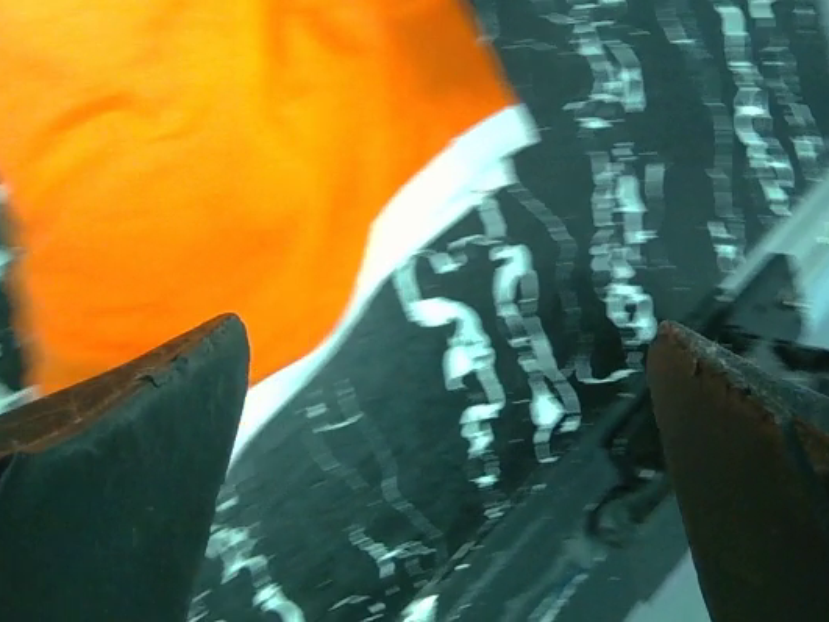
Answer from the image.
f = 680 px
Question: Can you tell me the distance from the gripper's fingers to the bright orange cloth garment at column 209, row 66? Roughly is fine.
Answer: 12 centimetres

